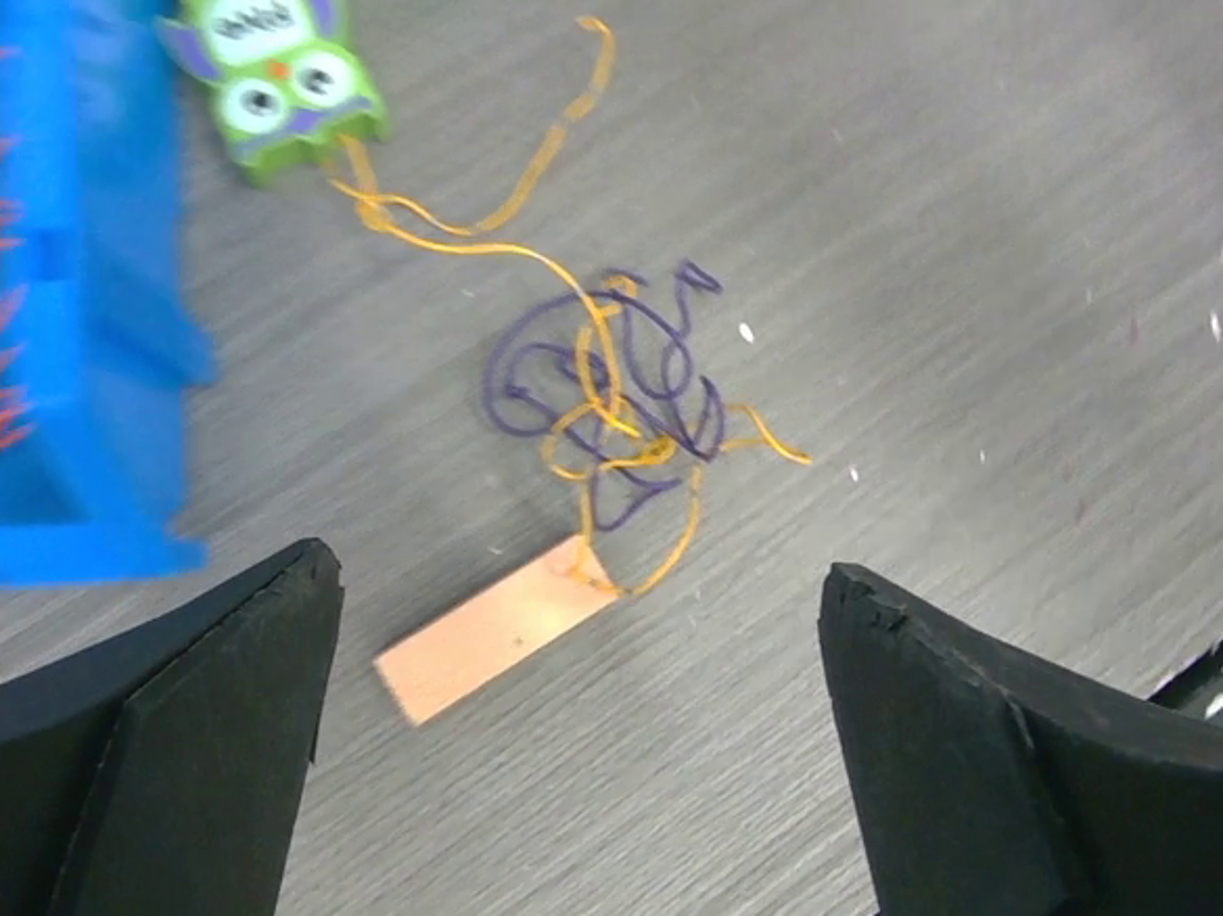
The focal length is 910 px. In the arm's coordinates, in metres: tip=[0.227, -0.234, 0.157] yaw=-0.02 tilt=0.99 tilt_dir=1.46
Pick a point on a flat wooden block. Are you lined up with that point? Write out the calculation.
Flat wooden block: at (494, 636)
Going straight down, the gripper lands at: (523, 575)
Offset right in the picture ~ -0.009 m
Offset up in the picture ~ -0.019 m
Picture right, in the arm's axes = (cos(yaw), sin(yaw)) = (cos(-0.02), sin(-0.02)) = (1.000, -0.020)
Picture up, in the arm's axes = (-sin(yaw), cos(yaw)) = (0.020, 1.000)
Move = offset right * picture right + offset up * picture up = -0.009 * (1.000, -0.020) + (-0.019) * (0.020, 1.000) = (-0.009, -0.019) m
New position = tip + move = (0.227, -0.234) + (-0.009, -0.019) = (0.218, -0.253) m
Distance to move = sqrt((-0.009)**2 + (-0.019)**2) = 0.021 m
Lined up (within 0.02 m)? 0.021 >= 0.02, so no
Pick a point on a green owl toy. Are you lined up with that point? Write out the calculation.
Green owl toy: at (270, 67)
Going straight down, the gripper lands at: (523, 575)
Offset right in the picture ~ -0.081 m
Offset up in the picture ~ 0.156 m
Picture right, in the arm's axes = (cos(yaw), sin(yaw)) = (cos(-0.02), sin(-0.02)) = (1.000, -0.020)
Picture up, in the arm's axes = (-sin(yaw), cos(yaw)) = (0.020, 1.000)
Move = offset right * picture right + offset up * picture up = -0.081 * (1.000, -0.020) + 0.156 * (0.020, 1.000) = (-0.078, 0.158) m
New position = tip + move = (0.227, -0.234) + (-0.078, 0.158) = (0.149, -0.076) m
Distance to move = sqrt((-0.078)**2 + 0.158**2) = 0.176 m
Lined up (within 0.02 m)? 0.176 >= 0.02, so no
